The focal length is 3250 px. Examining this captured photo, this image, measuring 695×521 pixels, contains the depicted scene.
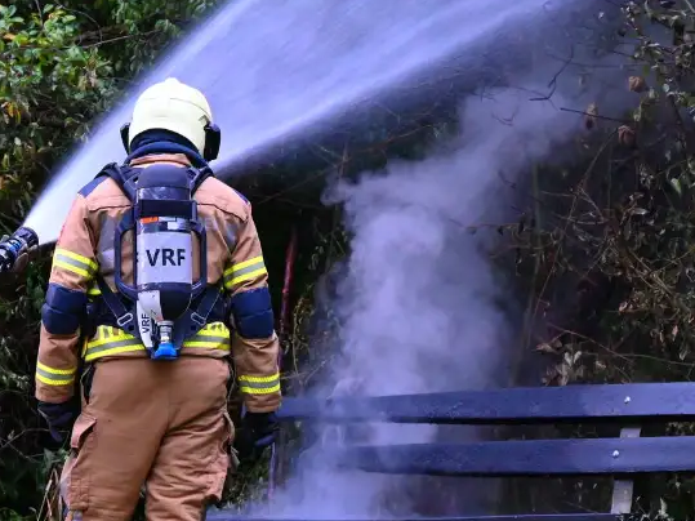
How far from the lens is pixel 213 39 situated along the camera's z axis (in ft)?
49.2

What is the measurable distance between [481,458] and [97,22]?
4295mm

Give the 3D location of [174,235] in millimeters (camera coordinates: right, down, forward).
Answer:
(-527, -77, 9919)

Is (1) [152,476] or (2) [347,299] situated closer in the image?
(1) [152,476]

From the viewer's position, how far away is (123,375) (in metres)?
10.2

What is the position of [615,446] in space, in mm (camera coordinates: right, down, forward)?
(976, 679, 11884)

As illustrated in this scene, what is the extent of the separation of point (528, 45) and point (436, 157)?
3.24 ft

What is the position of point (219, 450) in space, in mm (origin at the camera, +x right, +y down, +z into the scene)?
(-415, 619, 10569)

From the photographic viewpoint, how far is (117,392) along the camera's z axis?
1020 cm

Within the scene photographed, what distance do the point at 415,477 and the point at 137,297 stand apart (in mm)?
6093

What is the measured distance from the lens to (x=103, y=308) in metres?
10.4

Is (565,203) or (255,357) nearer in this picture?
(255,357)

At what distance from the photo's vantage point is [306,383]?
53.5 ft

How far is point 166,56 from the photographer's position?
1522cm

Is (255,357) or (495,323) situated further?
(495,323)

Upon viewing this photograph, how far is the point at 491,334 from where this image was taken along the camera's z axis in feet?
52.7

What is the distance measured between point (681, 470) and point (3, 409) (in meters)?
5.15

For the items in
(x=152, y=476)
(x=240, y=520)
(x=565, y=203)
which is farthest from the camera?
(x=565, y=203)

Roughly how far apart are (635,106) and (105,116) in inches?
94.5

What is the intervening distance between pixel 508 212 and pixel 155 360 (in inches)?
229

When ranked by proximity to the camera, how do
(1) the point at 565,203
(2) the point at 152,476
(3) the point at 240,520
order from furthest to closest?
(1) the point at 565,203 → (3) the point at 240,520 → (2) the point at 152,476

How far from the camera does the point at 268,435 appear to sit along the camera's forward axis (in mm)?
10849

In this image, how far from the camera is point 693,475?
461 inches
